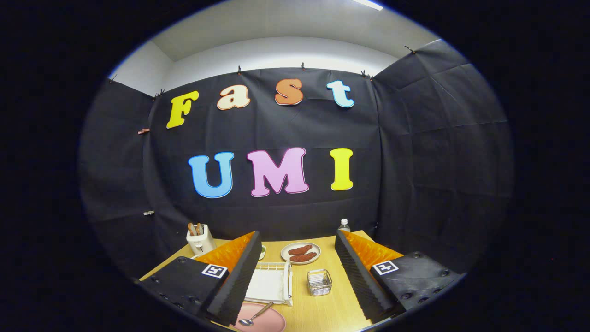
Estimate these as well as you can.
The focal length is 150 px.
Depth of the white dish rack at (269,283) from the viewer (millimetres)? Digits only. 424
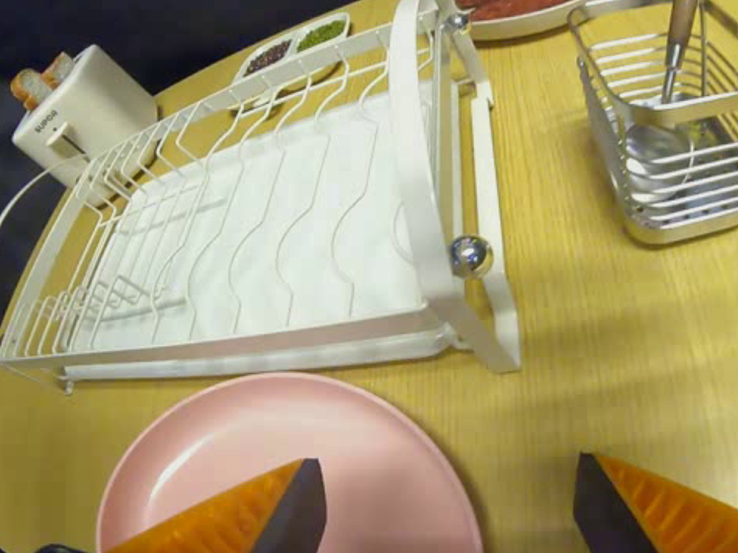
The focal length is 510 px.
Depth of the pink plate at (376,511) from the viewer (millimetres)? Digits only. 212
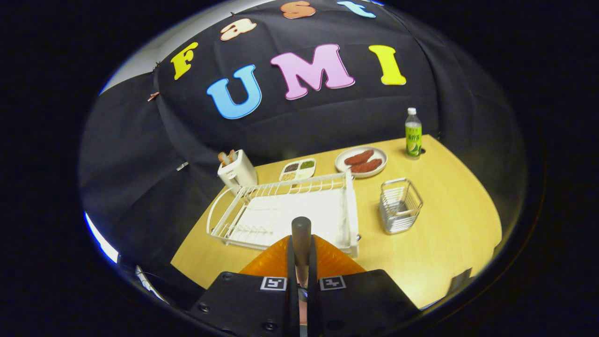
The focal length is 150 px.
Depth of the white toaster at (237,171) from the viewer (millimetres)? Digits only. 573
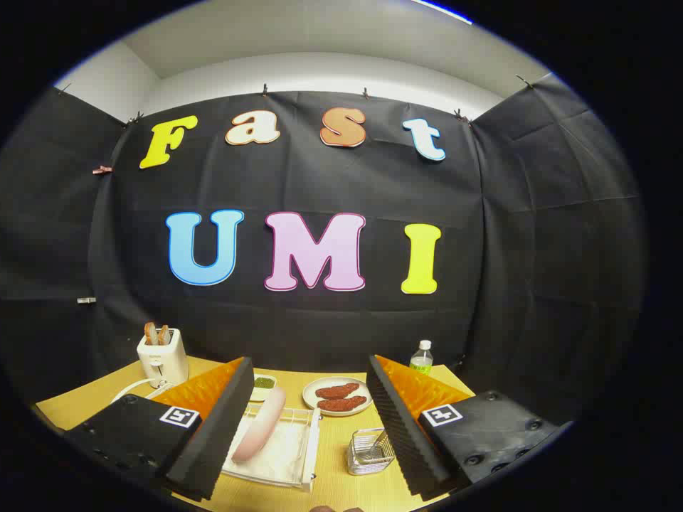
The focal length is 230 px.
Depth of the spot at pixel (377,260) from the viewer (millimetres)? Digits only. 841
